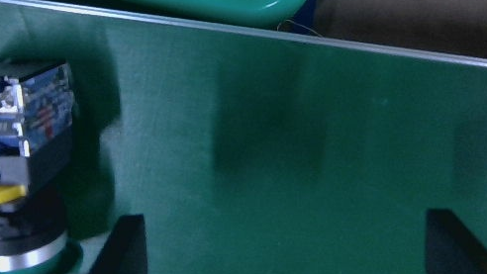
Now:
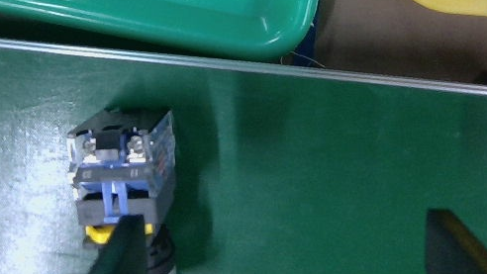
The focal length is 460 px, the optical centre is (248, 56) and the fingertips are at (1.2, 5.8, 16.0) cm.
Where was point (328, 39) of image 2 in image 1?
[329, 7]
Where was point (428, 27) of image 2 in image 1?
out of view
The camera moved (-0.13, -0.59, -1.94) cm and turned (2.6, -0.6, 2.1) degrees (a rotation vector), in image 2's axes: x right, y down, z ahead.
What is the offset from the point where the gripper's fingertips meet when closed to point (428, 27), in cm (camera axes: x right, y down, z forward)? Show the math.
Match in image 1: out of view, so can't triangulate
Estimated depth ≈ 24.8 cm
Right of the camera = (x - centre x) × depth / focal length = (428 - 248) × 24.8 / 460 = 9.7 cm
Down from the camera = (y - centre y) × depth / focal length = (27 - 56) × 24.8 / 460 = -1.6 cm
From the fingertips = (right, down, depth) - fingertips = (9.7, -1.6, 24.8) - (1.2, 5.8, 16.0) = (8.5, -7.4, 8.8) cm
Would the fingertips close on that exact spot? no
